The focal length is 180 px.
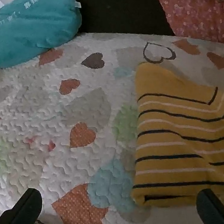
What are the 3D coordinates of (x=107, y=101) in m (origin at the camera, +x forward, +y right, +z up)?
(0.423, -0.010, 0.024)

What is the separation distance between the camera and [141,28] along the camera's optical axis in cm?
64.3

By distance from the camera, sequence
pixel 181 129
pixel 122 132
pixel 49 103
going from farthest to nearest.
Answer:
pixel 49 103 > pixel 122 132 > pixel 181 129

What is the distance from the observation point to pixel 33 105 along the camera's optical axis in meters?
0.440

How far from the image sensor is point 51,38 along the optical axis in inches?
21.94

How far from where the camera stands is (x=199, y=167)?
244mm

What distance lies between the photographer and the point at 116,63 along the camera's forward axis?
0.521m

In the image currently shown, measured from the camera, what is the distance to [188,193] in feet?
0.777

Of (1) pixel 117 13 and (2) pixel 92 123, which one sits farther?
(1) pixel 117 13

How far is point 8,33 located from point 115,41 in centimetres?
36.7

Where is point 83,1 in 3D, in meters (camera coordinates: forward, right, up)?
(0.608, -0.110, 0.427)

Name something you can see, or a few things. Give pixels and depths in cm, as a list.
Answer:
- heart-patterned quilt (25, 120): 40.6 cm
- teal pillow (31, 23): 51.1 cm

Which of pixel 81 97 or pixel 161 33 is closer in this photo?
pixel 81 97

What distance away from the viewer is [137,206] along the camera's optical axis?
10.41 inches

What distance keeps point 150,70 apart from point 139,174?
0.239 meters

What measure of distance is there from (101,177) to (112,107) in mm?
165

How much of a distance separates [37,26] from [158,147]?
1.717 feet

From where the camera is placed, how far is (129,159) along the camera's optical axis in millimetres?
321
